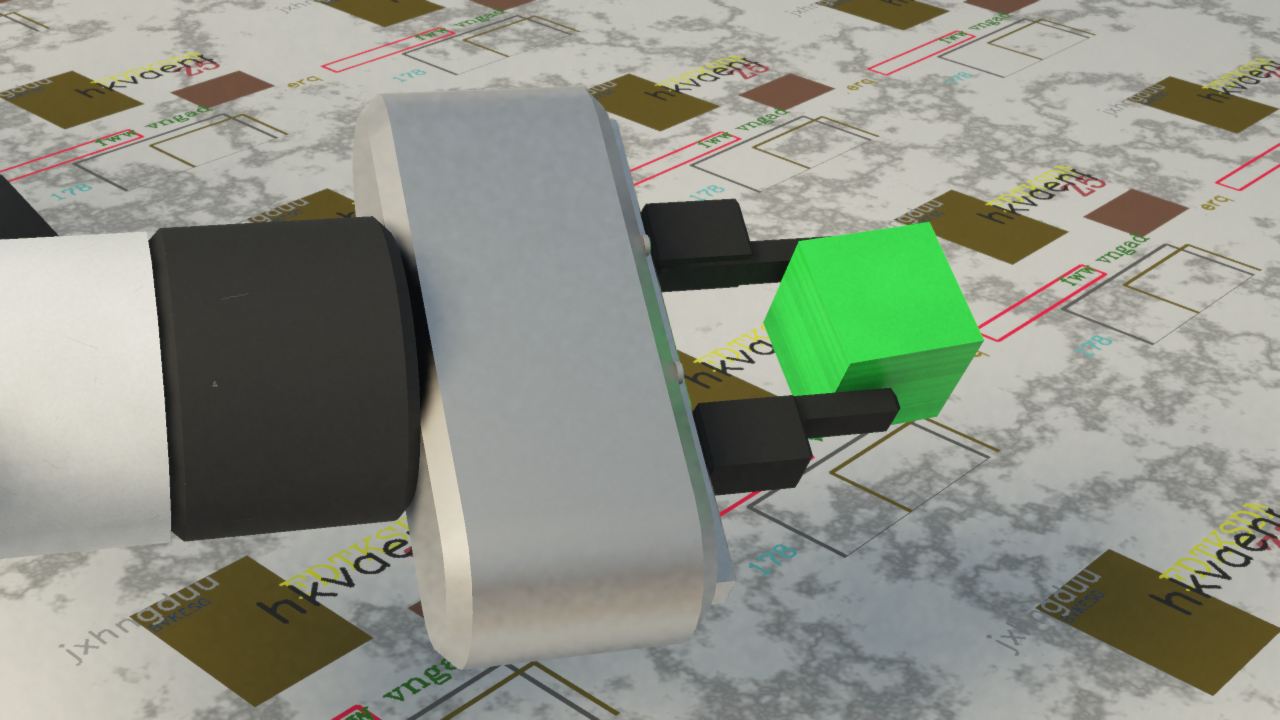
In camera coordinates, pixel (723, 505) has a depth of 654 mm.
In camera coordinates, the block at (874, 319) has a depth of 442 mm.
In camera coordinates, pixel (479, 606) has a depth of 388 mm.
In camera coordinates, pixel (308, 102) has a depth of 948 mm.
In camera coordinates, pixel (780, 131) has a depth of 931 mm.
